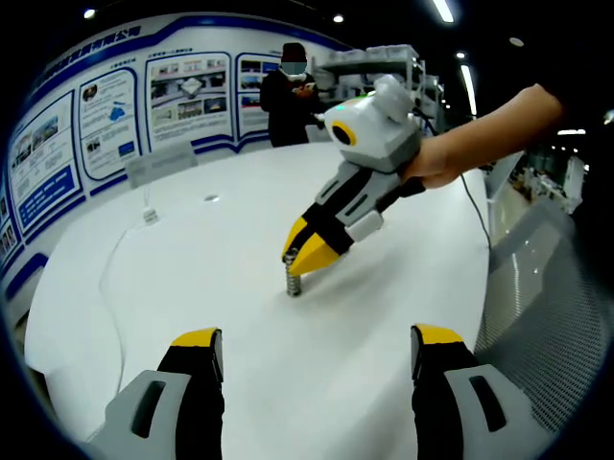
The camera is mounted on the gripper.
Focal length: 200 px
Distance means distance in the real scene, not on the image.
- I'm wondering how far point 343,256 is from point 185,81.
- 226.5 centimeters.
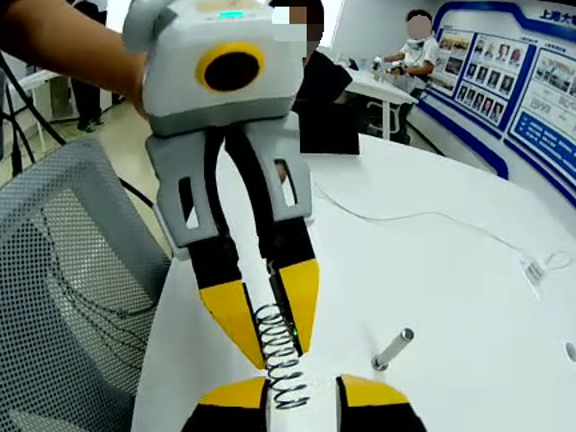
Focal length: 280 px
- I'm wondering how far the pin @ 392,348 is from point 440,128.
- 407.2 centimeters.
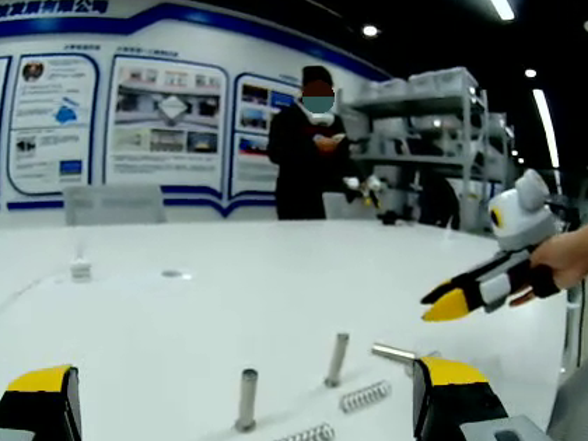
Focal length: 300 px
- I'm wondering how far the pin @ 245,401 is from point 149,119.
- 220.4 centimeters.
